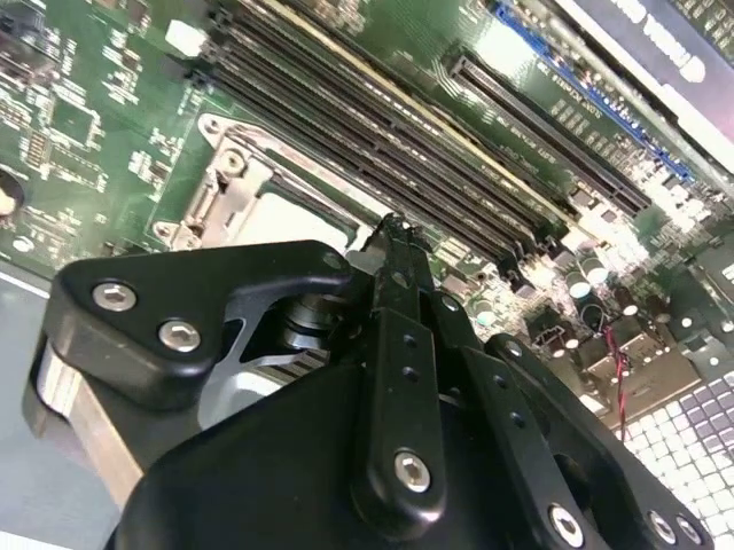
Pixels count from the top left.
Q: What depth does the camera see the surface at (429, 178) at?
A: approx. 16.9 cm
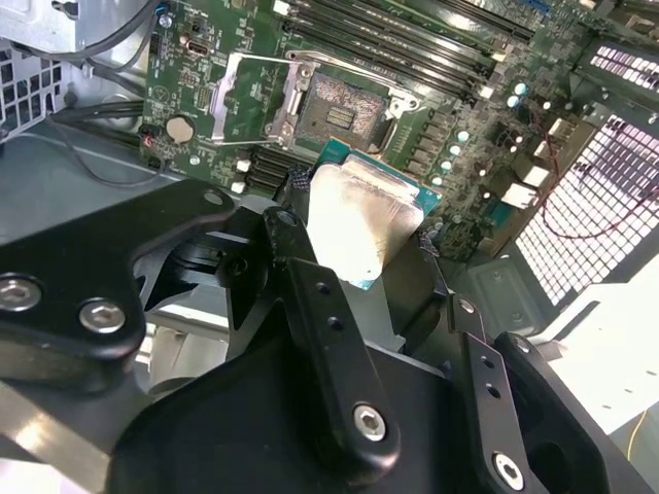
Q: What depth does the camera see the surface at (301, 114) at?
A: approx. 30.5 cm
